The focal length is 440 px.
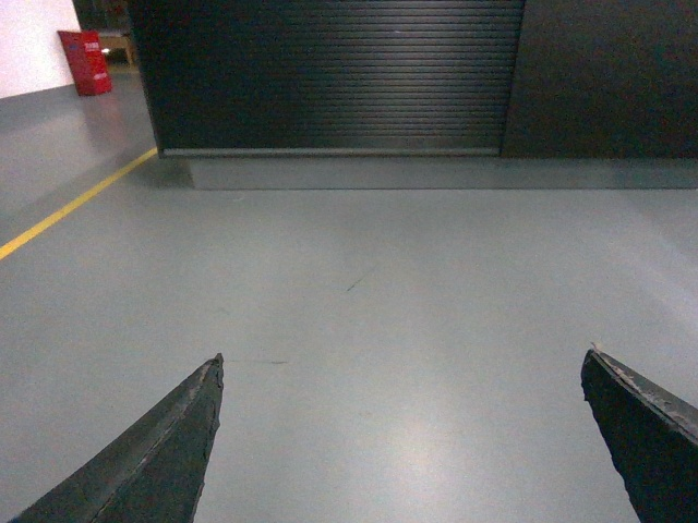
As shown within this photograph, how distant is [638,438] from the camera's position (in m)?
0.078

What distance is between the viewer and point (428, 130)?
159.7cm

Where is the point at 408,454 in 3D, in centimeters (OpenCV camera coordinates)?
(8.6, 30.9, 73.0)

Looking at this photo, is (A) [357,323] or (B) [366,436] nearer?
(B) [366,436]

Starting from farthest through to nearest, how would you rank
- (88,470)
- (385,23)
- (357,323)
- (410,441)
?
1. (385,23)
2. (357,323)
3. (410,441)
4. (88,470)

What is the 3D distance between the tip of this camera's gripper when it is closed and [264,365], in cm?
84.5

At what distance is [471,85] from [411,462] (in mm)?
1284

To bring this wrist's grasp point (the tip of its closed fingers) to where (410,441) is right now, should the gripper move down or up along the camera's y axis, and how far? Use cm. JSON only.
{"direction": "down", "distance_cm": 27.3}

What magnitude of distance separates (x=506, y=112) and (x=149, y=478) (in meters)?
1.690

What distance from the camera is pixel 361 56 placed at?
4.866 feet

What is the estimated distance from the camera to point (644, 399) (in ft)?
0.256

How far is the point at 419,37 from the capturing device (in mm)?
1444

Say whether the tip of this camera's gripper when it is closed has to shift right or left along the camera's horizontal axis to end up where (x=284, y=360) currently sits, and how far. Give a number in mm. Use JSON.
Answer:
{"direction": "left", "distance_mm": 163}

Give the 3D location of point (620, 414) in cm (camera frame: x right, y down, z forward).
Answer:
(5.1, 2.8, 8.4)

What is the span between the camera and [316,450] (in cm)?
73.8

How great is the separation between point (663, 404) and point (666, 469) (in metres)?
0.011

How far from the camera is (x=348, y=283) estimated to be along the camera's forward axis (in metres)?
1.206

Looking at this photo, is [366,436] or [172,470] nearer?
[172,470]

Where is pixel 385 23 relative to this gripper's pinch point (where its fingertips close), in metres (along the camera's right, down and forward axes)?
(0.084, -0.833, 1.326)

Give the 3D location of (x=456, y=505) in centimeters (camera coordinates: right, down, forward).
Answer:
(15.1, 35.9, 66.5)

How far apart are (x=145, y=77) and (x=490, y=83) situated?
3.940 ft

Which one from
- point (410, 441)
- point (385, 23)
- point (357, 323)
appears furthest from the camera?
point (385, 23)

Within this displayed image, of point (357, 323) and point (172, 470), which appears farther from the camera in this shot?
point (357, 323)

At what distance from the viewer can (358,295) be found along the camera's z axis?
1.158m

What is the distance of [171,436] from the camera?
75 millimetres

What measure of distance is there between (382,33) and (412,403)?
1209mm
